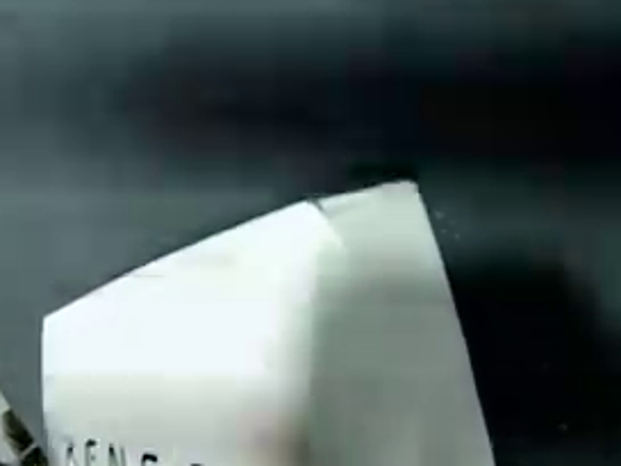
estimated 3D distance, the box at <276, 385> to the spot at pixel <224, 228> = 92 mm.
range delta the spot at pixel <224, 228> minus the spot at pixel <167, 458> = 59 mm.
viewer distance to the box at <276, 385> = 93 mm.
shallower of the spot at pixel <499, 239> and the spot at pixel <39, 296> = The spot at pixel <499, 239>.
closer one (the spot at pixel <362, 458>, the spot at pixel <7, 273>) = The spot at pixel <362, 458>.
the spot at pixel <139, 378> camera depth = 132 mm.
